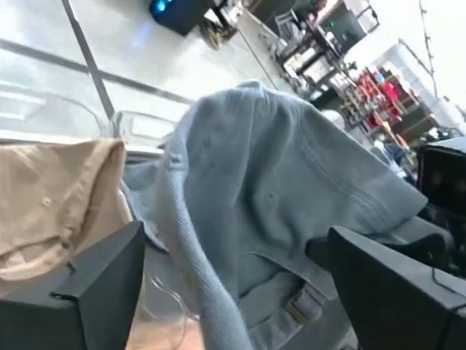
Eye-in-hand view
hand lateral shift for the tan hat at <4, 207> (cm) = 21.6 left
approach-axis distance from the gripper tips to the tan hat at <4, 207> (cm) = 18.8
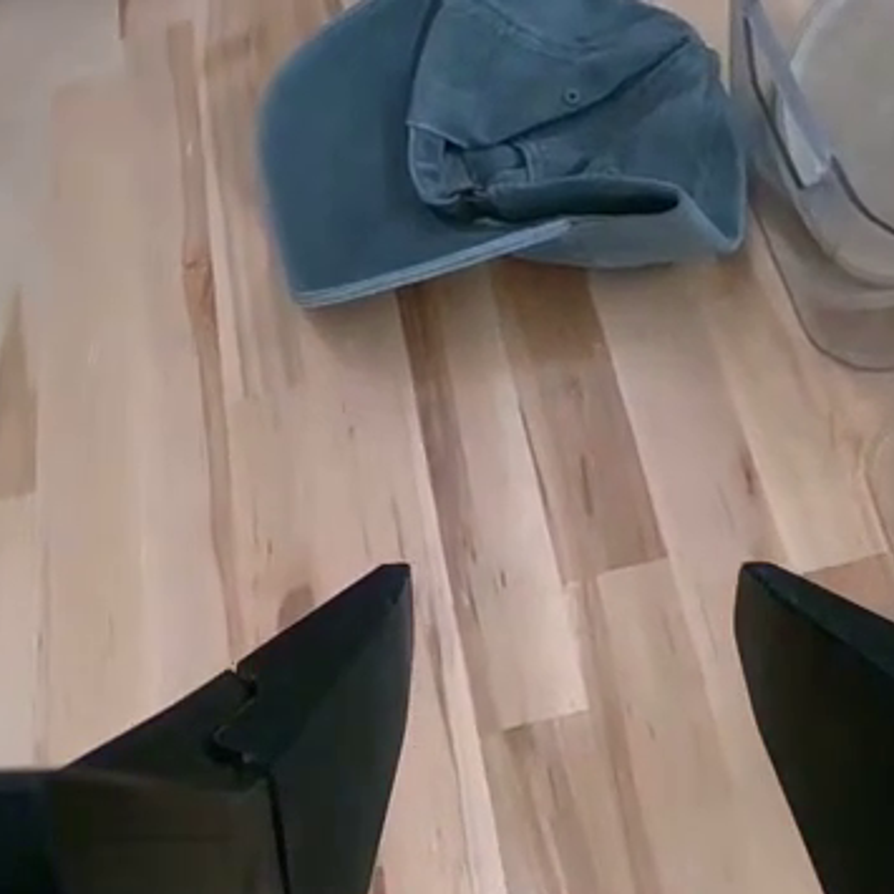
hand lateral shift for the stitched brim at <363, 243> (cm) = 8.0 left
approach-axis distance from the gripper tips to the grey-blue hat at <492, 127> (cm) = 33.1
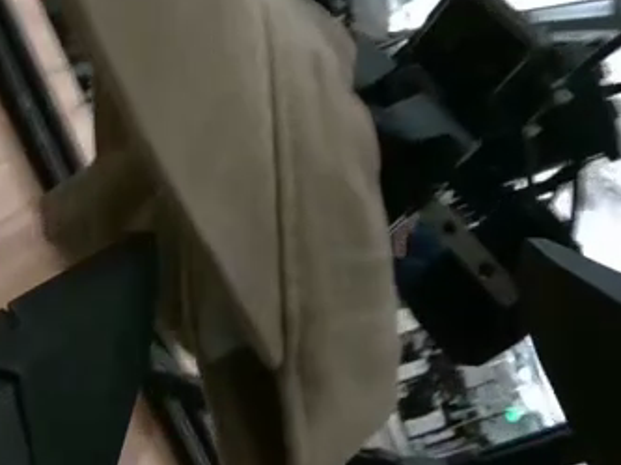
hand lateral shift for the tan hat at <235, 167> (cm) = 2.4 left
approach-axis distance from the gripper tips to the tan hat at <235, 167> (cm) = 2.1
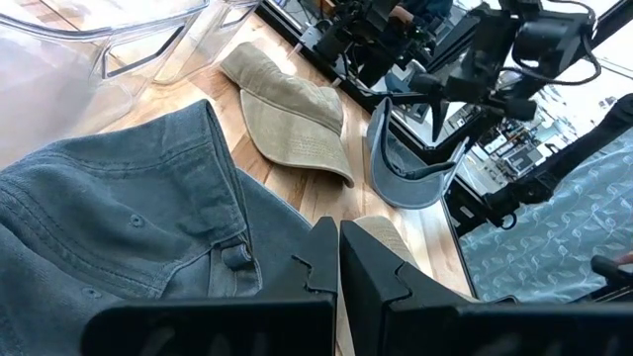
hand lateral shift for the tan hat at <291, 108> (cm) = 4.8 left
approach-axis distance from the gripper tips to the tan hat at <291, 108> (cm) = 33.1
